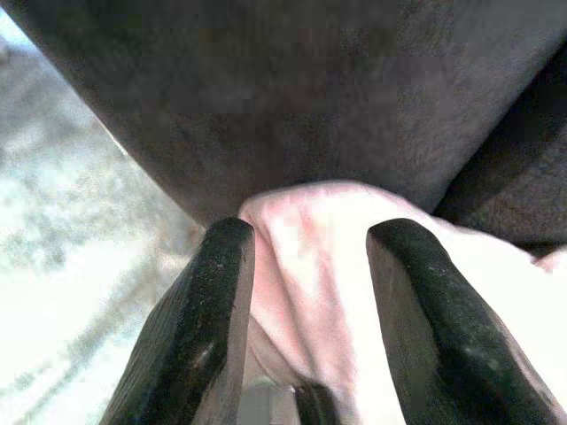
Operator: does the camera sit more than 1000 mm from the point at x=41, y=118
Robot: Nope
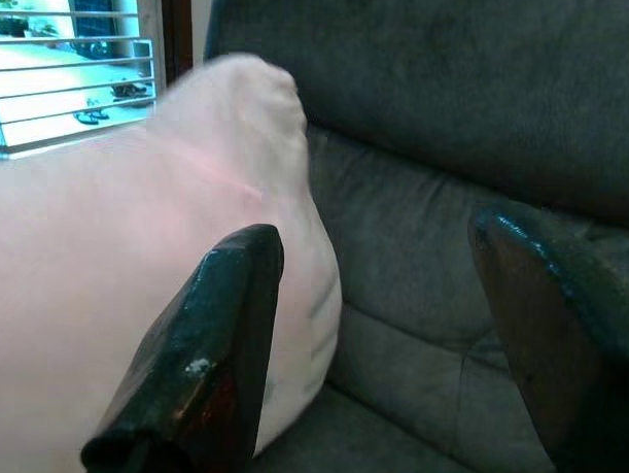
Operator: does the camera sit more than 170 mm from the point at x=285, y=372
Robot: Yep
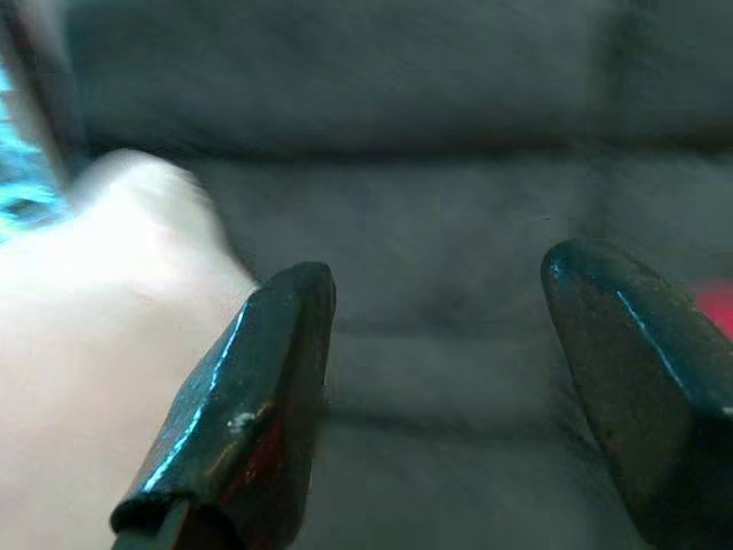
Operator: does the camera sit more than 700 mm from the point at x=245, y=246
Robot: Nope
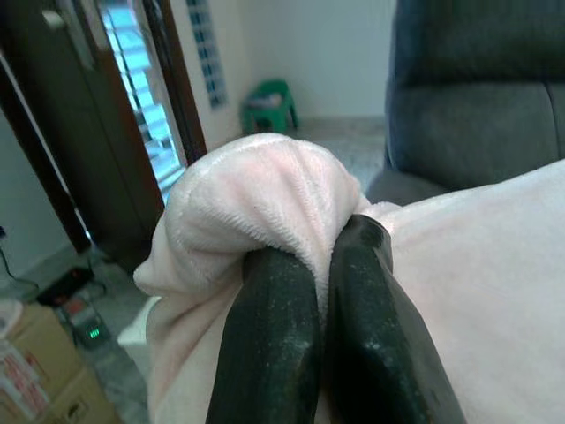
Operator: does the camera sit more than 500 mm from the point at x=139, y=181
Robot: Yep
